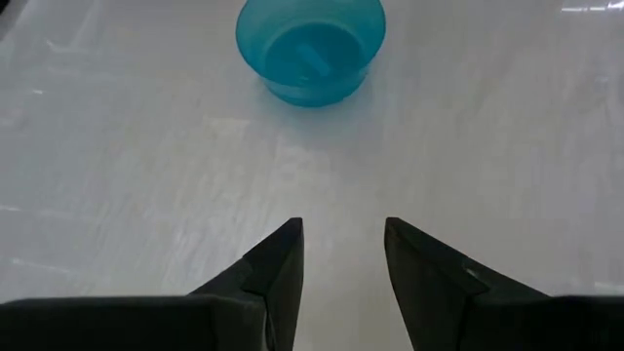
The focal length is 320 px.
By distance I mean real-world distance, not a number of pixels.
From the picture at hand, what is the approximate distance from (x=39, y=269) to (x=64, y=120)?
0.138m

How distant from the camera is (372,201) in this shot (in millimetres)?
248

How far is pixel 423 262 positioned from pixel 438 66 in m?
0.271

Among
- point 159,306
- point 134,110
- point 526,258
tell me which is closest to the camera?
point 159,306

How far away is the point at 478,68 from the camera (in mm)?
293

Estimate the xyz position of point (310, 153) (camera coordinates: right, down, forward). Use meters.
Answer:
(-0.004, -0.021, 0.268)

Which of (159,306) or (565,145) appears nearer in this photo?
(159,306)

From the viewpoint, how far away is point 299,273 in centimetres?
9.4

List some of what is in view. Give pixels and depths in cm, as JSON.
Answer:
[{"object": "bowl", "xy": [310, 49], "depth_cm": 30.0}]

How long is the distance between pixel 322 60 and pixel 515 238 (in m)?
0.220

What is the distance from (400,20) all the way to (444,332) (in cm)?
32.7

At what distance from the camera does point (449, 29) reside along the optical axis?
31.3 centimetres

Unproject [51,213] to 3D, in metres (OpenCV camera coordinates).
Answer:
(-0.218, 0.028, 0.258)

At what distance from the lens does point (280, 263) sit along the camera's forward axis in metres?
0.072

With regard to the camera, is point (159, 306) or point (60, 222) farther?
point (60, 222)

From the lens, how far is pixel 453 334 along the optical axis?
0.063 metres

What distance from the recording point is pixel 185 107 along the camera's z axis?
293mm

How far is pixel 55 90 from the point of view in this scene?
0.309m
